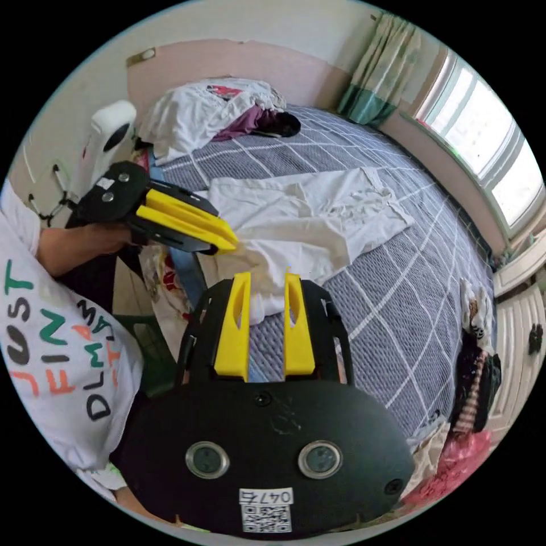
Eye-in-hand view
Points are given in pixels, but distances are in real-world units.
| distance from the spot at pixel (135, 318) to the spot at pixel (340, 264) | 62.2 cm |
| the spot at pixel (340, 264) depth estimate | 24.1 cm |
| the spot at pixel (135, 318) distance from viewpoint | 40.7 cm |
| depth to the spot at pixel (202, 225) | 15.0 cm |
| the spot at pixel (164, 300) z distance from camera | 20.4 cm |
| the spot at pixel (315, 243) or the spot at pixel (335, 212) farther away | the spot at pixel (335, 212) |
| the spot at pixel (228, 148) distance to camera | 34.2 cm |
